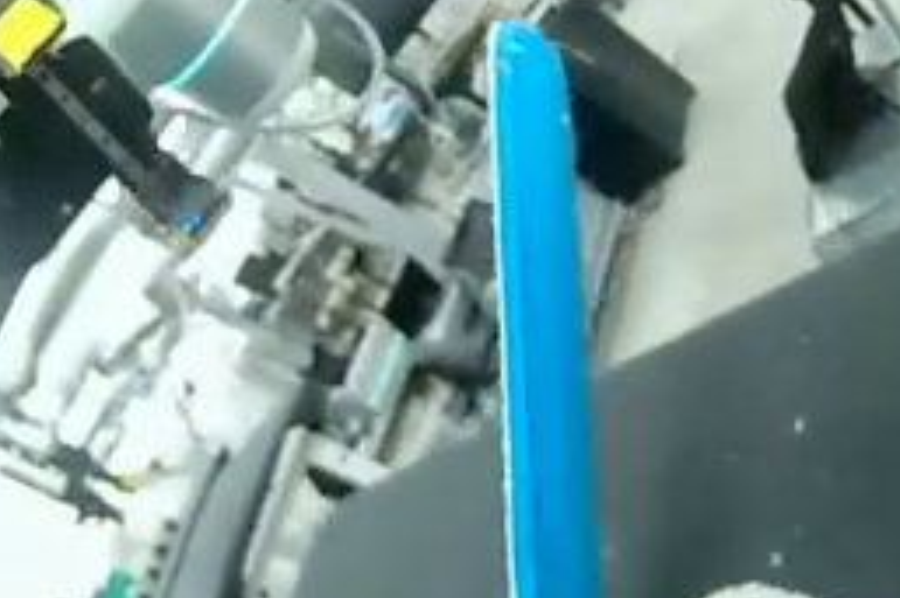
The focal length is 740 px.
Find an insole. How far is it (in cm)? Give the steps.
Location: (544, 358)
Opposite edges: (508, 583), (599, 579)
Apparent size = √((599 − 508)² + (583 − 579)²) = 91 px
Physical size ≈ 1.1 cm
Depth = focal length × physical size / apparent size = 740 × 1.1 / 91 = 8.9 cm
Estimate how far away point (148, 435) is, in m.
3.73
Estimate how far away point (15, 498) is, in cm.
386.9
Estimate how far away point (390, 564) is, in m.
0.47
